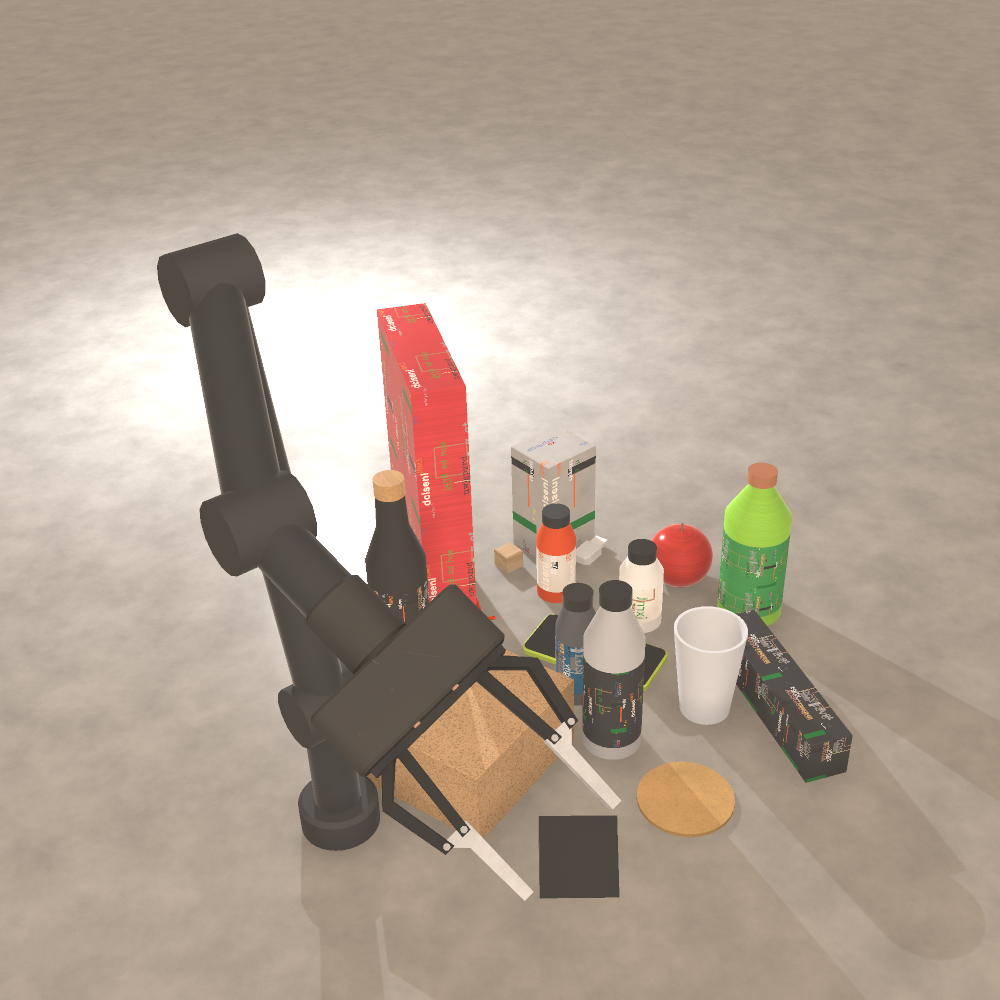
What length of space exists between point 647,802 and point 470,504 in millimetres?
342

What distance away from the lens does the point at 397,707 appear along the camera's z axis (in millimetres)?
801

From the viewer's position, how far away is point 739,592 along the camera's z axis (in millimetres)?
1336

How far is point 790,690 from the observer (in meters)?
1.201

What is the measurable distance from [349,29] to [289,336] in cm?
202.9

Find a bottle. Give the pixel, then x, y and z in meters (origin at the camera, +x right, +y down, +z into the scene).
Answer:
[613, 675], at (0.102, 0.158, 1.141)

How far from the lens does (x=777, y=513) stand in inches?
50.80

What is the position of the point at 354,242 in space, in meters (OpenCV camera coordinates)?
(-0.265, -0.469, 2.304)

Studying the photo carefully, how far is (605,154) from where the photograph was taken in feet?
8.785

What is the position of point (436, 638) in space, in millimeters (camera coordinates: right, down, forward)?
(-41, 89, 813)

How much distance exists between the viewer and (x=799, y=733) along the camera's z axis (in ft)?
3.802

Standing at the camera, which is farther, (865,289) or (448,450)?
(865,289)

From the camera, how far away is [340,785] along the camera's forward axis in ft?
3.574

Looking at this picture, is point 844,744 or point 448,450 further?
point 448,450

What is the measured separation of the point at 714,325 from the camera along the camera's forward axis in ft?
6.480

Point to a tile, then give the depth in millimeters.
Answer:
[578, 857], 804 millimeters

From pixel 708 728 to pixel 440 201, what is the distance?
151.2cm

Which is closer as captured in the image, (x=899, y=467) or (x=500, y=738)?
(x=500, y=738)

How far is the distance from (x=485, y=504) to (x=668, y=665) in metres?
0.365
